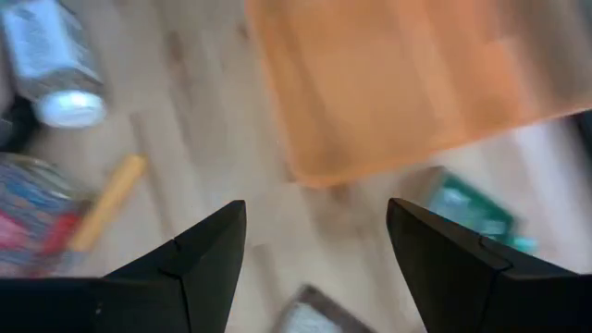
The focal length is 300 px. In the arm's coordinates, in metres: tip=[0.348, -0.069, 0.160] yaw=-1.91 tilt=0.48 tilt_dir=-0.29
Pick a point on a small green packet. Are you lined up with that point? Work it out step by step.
Small green packet: at (467, 215)
Where the gripper would land: (310, 207)
Offset right in the image ~ 0.133 m
Offset up in the image ~ -0.005 m
Image right, in the arm's axes = (cos(yaw), sin(yaw)) = (cos(-1.91), sin(-1.91)) = (-0.333, -0.943)
Image up, in the arm's axes = (-sin(yaw), cos(yaw)) = (0.943, -0.333)
Move = offset right * image right + offset up * image up = 0.133 * (-0.333, -0.943) + (-0.005) * (0.943, -0.333) = (-0.049, -0.124) m
Goal = tip + move = (0.348, -0.069) + (-0.049, -0.124) = (0.299, -0.193) m
Distance to move = sqrt((-0.049)**2 + (-0.124)**2) = 0.133 m
Lined up (within 0.02 m)? 0.133 >= 0.02, so no
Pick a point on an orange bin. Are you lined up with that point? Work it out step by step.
Orange bin: at (388, 83)
Where the gripper would land: (310, 207)
Offset right in the image ~ 0.076 m
Offset up in the image ~ 0.120 m
Image right, in the arm's axes = (cos(yaw), sin(yaw)) = (cos(-1.91), sin(-1.91)) = (-0.333, -0.943)
Image up, in the arm's axes = (-sin(yaw), cos(yaw)) = (0.943, -0.333)
Move = offset right * image right + offset up * image up = 0.076 * (-0.333, -0.943) + 0.120 * (0.943, -0.333) = (0.088, -0.112) m
Goal = tip + move = (0.348, -0.069) + (0.088, -0.112) = (0.436, -0.181) m
Distance to move = sqrt(0.088**2 + (-0.112)**2) = 0.142 m
Lined up (within 0.02 m)? 0.142 >= 0.02, so no
